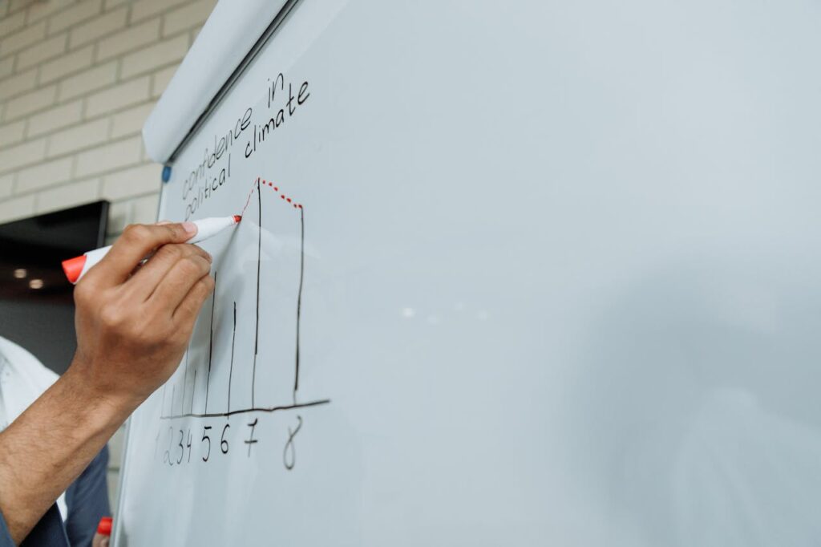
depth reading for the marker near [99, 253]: 46.4cm
